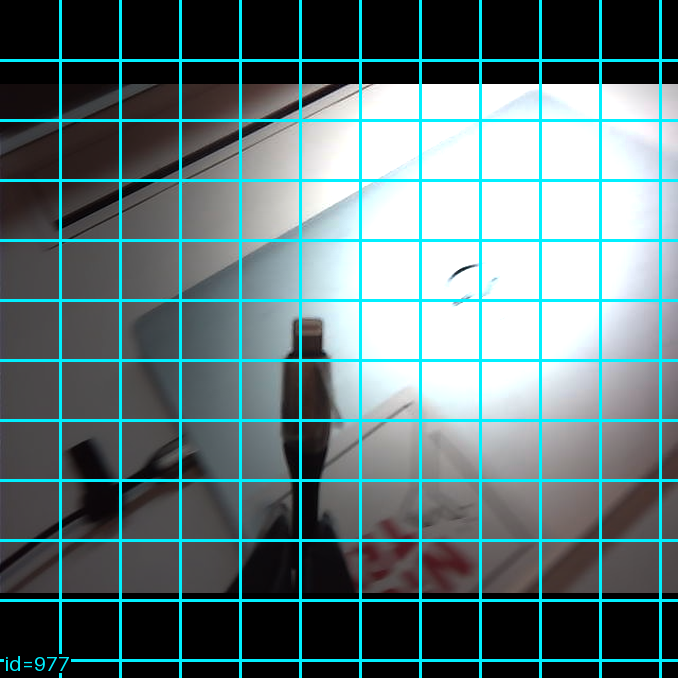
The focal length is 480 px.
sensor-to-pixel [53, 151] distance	42 centimeters
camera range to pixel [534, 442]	21 centimeters
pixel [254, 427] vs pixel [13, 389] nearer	pixel [254, 427]
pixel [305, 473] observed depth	9 centimeters
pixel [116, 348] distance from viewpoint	29 centimeters
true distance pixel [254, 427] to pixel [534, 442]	13 centimeters
